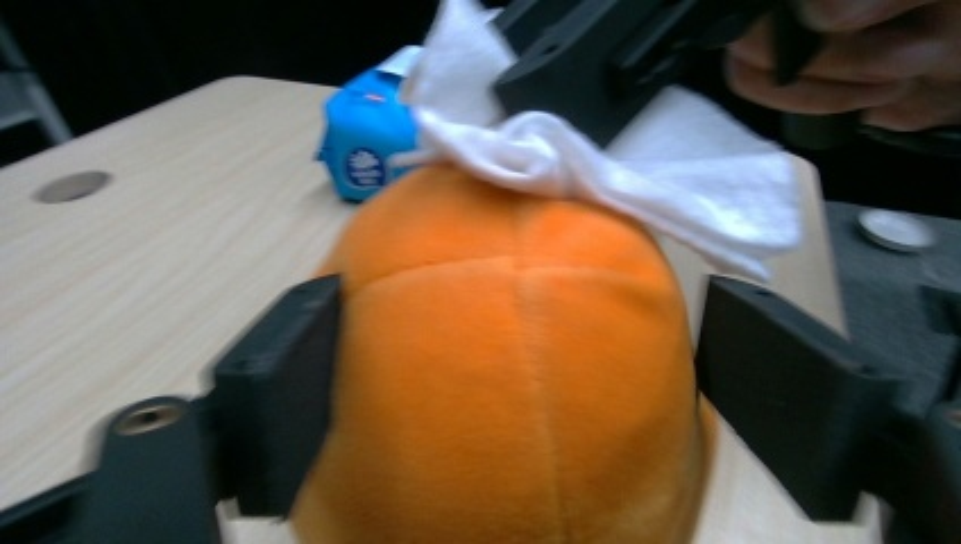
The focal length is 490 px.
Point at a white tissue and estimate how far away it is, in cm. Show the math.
Location: (690, 175)
Endpoints: (416, 67), (800, 229)
Span in pixels = sqrt((800 - 416)**2 + (229 - 67)**2) = 417 px
Actual span ~ 7.7 cm
Distance = focal length * actual span / span in pixels = 490 * 7.7 / 417 = 9.0 cm
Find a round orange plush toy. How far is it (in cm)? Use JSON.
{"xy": [522, 425], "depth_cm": 6.6}
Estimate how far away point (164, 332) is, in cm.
25.2
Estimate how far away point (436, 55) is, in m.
0.09
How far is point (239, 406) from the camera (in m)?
0.06
